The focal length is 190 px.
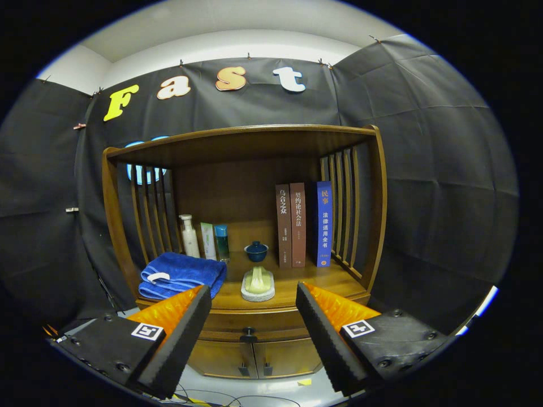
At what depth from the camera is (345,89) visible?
0.94 m

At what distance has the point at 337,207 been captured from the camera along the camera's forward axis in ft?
1.65

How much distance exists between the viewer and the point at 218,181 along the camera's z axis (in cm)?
60.0

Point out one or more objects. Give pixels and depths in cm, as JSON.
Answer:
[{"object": "dark blue lidded cup", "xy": [256, 251], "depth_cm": 52.4}, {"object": "folded blue towel", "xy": [181, 273], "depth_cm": 34.6}, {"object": "closed drawer", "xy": [227, 322], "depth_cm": 28.6}, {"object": "white dish", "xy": [258, 282], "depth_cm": 34.4}, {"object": "small dark knob", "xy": [249, 334], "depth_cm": 28.5}, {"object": "shelf-like countertop", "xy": [290, 288], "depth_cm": 37.8}]

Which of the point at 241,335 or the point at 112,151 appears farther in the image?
the point at 241,335

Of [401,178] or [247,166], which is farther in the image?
[401,178]

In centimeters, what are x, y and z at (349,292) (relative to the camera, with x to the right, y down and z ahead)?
(17.4, 21.6, 33.2)

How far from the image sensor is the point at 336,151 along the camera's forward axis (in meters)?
0.47

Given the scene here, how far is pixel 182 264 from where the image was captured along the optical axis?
385 mm

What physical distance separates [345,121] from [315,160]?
630mm

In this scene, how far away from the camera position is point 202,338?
0.28 meters

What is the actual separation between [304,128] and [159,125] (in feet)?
3.17

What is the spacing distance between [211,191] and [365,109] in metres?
0.99

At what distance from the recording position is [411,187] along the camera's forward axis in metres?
0.65

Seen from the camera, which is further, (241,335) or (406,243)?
(406,243)

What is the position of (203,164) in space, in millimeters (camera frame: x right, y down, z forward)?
(-225, -151, 580)

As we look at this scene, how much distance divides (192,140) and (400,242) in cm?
92.1

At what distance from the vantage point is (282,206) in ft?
1.54
